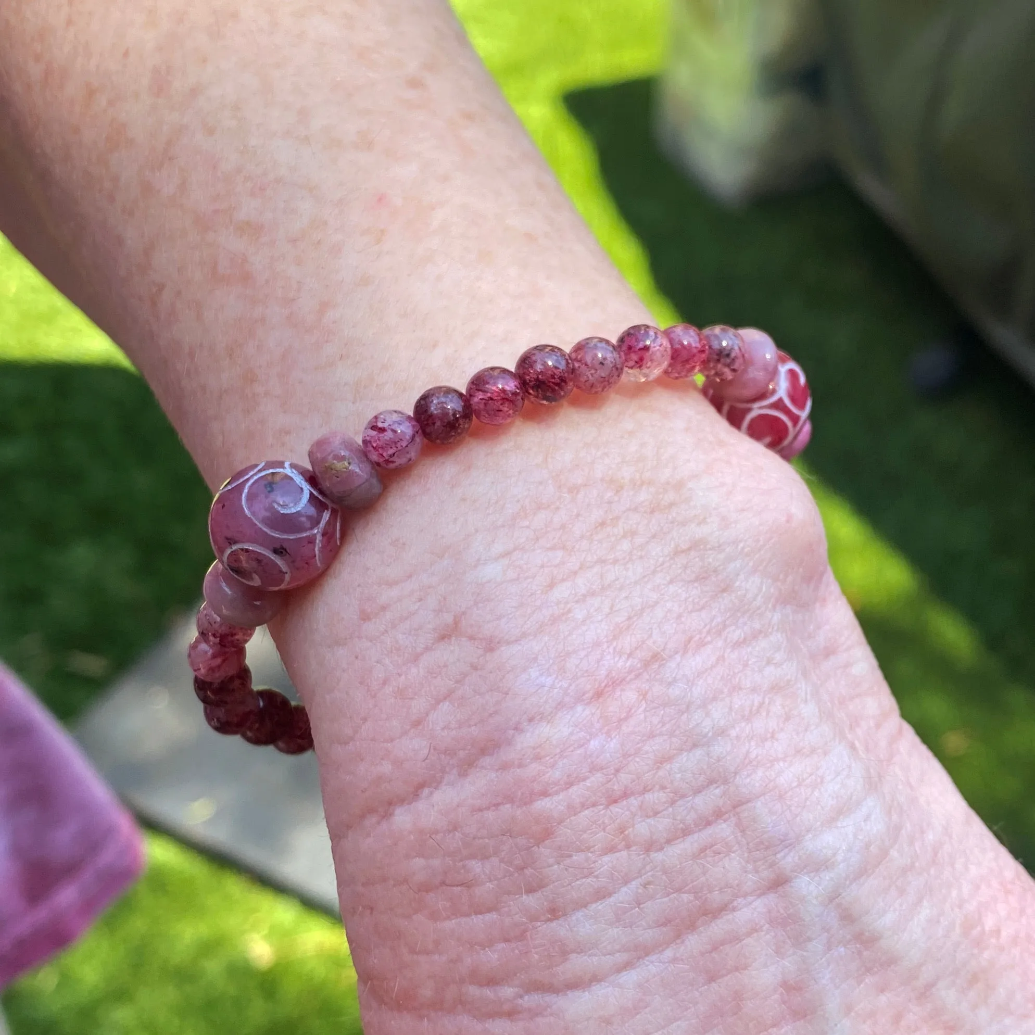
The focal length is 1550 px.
<question>What's the range from the camera to the point at [285, 232] in cm? Tell me briefly.</question>
<answer>17.0 centimeters from the camera.</answer>
<question>Give me the depth of the beaded stretch bracelet at pixel [343, 474]. [cm] Answer in a sentence.</question>
<answer>The depth is 16.1 centimeters.</answer>
<question>Compute the depth of the point at [240, 562] in camera coordinates. [cm] Tell me briefly.</question>
<answer>16.5 centimeters or so.</answer>
<question>Would the round pink bead at pixel [274, 526] be more than 35 centimeters from the camera in this shot?</question>
<answer>No</answer>
<question>distance the beaded stretch bracelet at pixel [343, 474] and the round pink bead at pixel [274, 526]
[cm] Tell me briefly.</question>
<answer>Estimated: 0.9 centimeters.</answer>
<question>Checking: how far is the point at [240, 562] from the point at [631, 418] in cm? Answer in a sentence.</question>
<answer>It comes to 4.6 centimeters.</answer>
<question>How far does the point at [573, 799] sit from the point at [285, 232] in cm? Tell me briefly.</question>
<answer>Around 6.9 centimeters, point to point.</answer>
